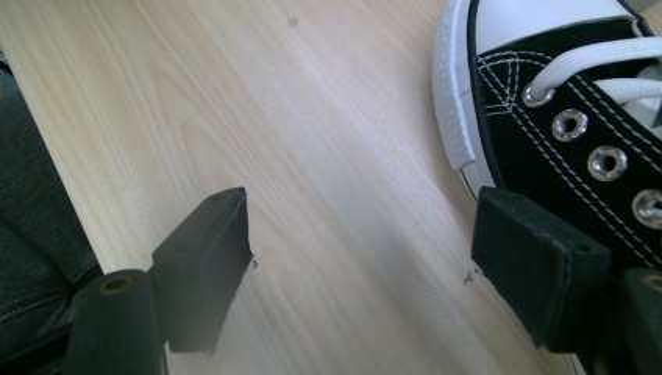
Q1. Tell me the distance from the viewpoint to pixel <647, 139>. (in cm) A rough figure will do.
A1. 9 cm

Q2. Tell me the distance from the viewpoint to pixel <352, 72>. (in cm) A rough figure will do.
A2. 18 cm

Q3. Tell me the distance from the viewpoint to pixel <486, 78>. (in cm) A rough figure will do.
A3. 13 cm

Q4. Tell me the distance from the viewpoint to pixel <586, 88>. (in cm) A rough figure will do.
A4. 10 cm

